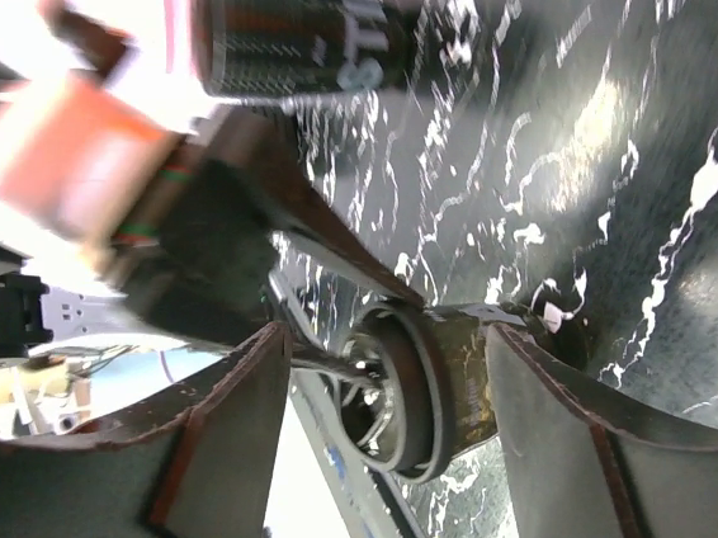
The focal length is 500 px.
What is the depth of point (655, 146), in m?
0.212
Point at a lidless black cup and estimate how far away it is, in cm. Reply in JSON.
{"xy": [278, 32], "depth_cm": 30.1}
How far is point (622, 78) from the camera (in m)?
0.222
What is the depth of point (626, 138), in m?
0.223
